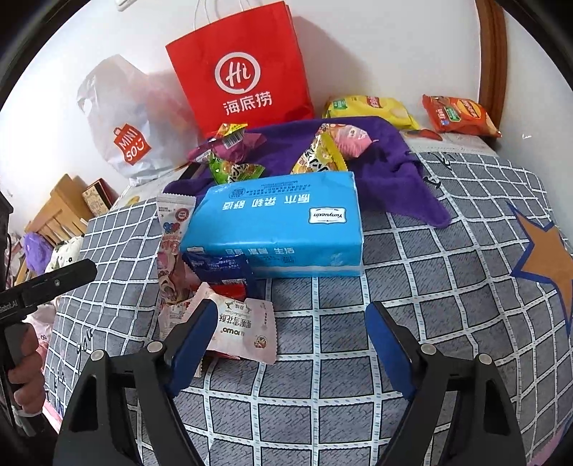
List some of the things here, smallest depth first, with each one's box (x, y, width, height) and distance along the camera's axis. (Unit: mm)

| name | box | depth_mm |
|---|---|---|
| pink snack packet | [179, 282, 98, 82] | 147 |
| blue tissue pack | [180, 171, 183, 107] | 160 |
| white snack packet | [158, 301, 44, 76] | 164 |
| dark blue snack packet | [182, 251, 82, 48] | 175 |
| pink snack packet | [156, 194, 43, 110] | 187 |
| purple cloth | [164, 116, 287, 112] | 205 |
| yellow snack packet | [291, 133, 57, 41] | 234 |
| pink snack packet | [317, 123, 56, 38] | 255 |
| green snack packet | [209, 155, 56, 29] | 269 |
| yellow snack packet | [215, 123, 33, 15] | 303 |
| pink snack packet | [189, 129, 77, 34] | 311 |
| yellow chip bag | [323, 95, 97, 35] | 341 |

